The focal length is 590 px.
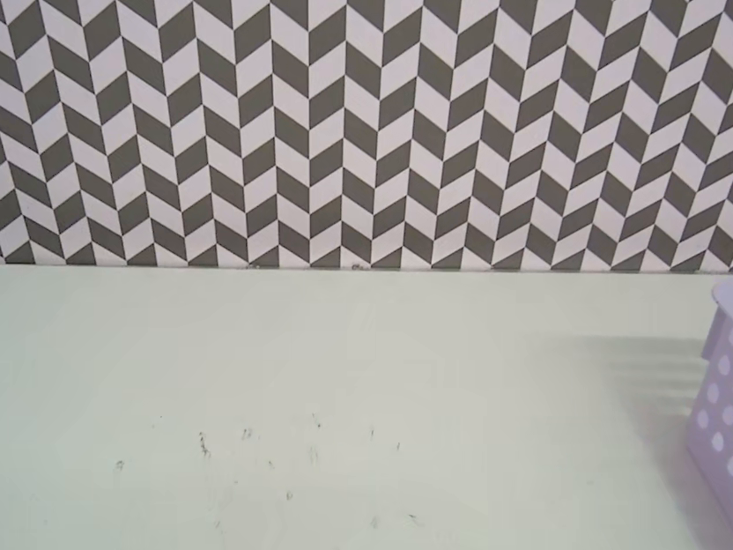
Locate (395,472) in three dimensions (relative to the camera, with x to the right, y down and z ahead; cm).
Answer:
(1.3, 9.1, 28.5)

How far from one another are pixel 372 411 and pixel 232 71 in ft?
0.802

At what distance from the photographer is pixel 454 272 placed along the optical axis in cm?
45.3

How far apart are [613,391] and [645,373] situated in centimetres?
3.1

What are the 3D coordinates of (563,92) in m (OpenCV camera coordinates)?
(0.136, -0.118, 0.447)

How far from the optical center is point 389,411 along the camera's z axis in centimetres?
32.2

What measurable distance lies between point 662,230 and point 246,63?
0.340m

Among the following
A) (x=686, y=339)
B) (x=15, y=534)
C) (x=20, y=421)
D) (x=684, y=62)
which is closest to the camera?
(x=15, y=534)

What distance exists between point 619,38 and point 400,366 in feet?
0.855

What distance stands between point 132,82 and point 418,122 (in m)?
0.205

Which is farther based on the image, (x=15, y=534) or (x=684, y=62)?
(x=684, y=62)

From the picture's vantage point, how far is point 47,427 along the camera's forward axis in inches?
11.62

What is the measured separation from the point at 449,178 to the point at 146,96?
22.9 centimetres

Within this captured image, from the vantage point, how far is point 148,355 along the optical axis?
349mm

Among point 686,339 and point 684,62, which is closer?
point 686,339

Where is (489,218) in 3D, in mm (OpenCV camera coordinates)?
(95, -39, 484)

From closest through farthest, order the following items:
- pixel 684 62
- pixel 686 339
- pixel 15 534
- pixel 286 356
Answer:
pixel 15 534
pixel 286 356
pixel 686 339
pixel 684 62

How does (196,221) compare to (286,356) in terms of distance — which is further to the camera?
(196,221)

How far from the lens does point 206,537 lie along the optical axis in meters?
0.244

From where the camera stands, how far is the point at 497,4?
41.9 cm

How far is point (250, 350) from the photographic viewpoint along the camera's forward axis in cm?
36.2

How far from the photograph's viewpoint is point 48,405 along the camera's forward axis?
1.011 feet

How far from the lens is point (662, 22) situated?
43.3 centimetres
